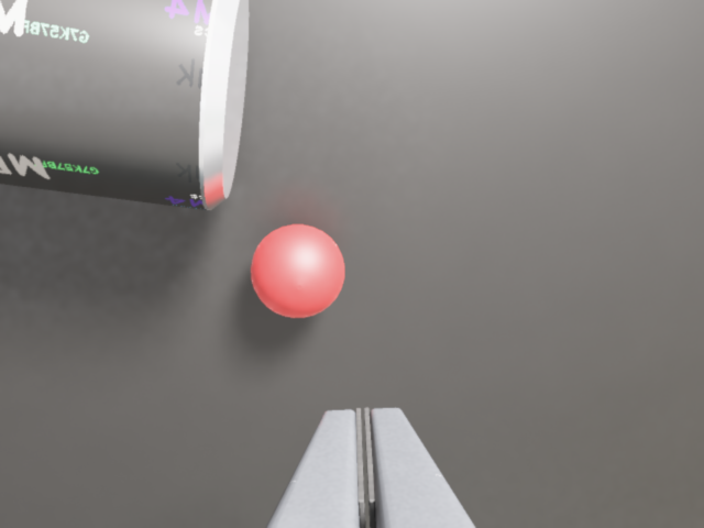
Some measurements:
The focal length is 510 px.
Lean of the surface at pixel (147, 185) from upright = 42 degrees
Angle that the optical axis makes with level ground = 71 degrees
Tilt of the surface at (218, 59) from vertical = 43 degrees
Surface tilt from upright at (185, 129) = 76 degrees
